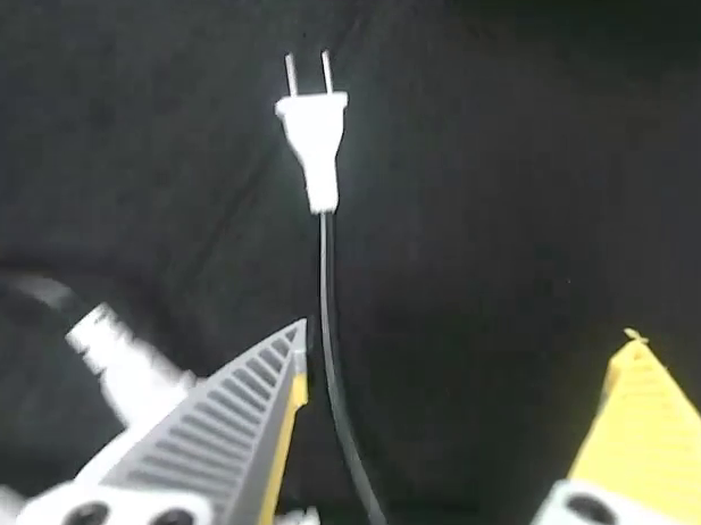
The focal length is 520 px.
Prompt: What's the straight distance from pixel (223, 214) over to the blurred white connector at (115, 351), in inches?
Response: 2 in

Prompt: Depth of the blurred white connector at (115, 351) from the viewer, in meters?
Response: 0.15 m

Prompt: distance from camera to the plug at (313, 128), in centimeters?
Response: 17 cm

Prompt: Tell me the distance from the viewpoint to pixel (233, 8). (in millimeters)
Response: 172 mm

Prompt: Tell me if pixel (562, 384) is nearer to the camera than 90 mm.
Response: nope

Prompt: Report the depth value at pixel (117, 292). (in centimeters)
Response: 16 cm

